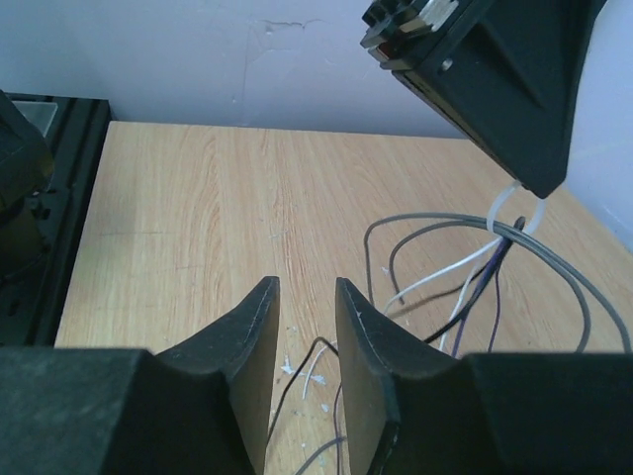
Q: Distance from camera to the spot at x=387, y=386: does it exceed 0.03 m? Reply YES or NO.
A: YES.
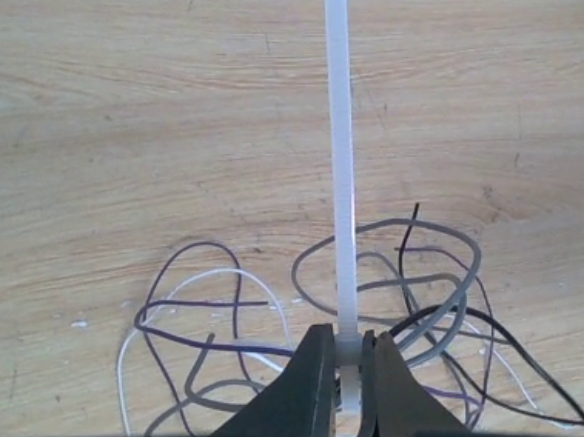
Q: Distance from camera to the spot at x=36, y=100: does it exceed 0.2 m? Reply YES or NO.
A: YES.
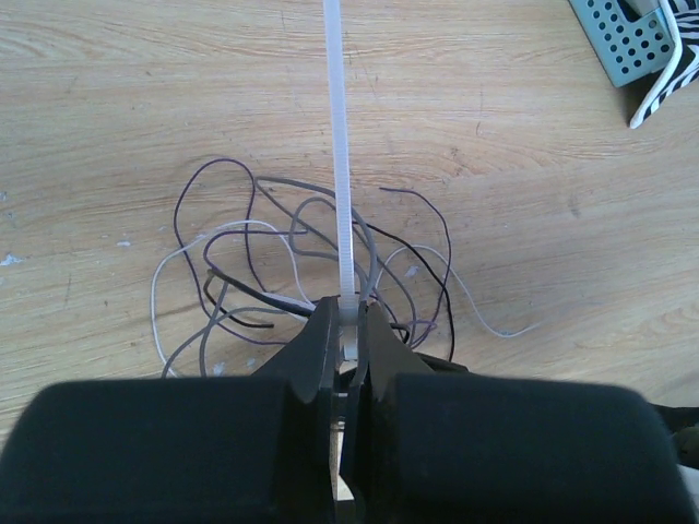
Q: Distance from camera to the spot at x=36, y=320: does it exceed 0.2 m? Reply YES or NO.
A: YES.
